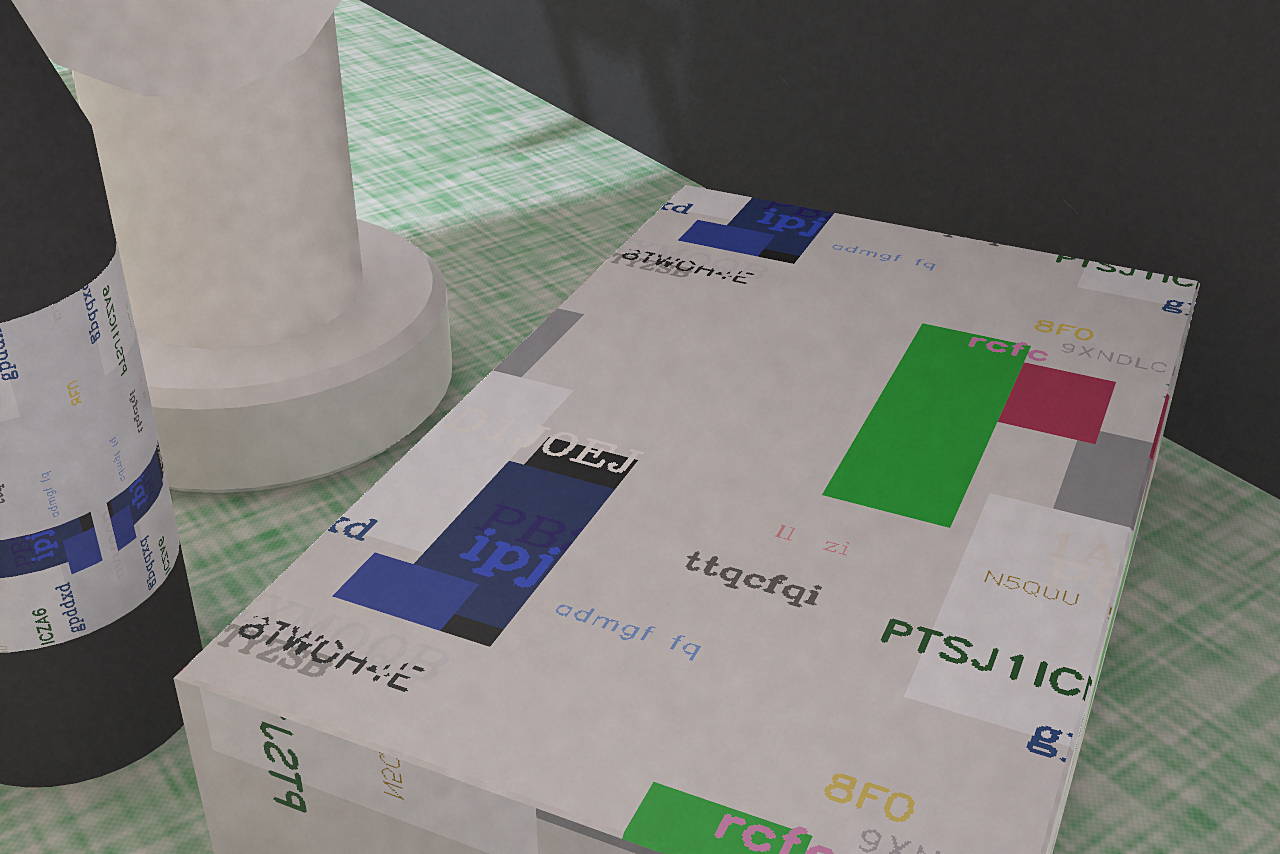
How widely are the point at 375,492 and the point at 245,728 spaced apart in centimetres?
6.5

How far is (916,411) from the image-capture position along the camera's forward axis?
13.34 inches

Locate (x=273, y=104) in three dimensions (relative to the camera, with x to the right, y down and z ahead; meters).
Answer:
(-0.097, -0.086, 0.385)

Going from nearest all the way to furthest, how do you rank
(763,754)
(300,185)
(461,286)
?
(763,754)
(300,185)
(461,286)

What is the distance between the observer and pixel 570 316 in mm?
376

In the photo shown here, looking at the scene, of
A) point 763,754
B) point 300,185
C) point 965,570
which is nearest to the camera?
point 763,754

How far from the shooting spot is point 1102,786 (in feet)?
1.068

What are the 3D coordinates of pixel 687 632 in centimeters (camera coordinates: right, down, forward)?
(0.9, 3.9, 27.4)

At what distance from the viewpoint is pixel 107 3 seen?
344 mm

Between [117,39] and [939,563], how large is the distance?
0.228 m

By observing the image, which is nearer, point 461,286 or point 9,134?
point 9,134

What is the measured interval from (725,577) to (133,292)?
218 mm

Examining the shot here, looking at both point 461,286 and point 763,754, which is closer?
point 763,754

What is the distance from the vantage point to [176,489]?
1.364 feet

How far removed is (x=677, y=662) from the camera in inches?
10.51

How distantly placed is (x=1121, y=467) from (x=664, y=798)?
5.52 inches

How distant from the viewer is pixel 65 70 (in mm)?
707

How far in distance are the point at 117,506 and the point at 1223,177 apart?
0.298 metres

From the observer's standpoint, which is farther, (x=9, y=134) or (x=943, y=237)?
(x=943, y=237)

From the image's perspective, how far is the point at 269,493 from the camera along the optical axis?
41.7cm

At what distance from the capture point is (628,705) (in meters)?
0.258

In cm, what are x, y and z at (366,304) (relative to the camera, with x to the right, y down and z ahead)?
(-8.2, -3.7, 43.8)

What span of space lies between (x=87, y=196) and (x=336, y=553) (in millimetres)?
83
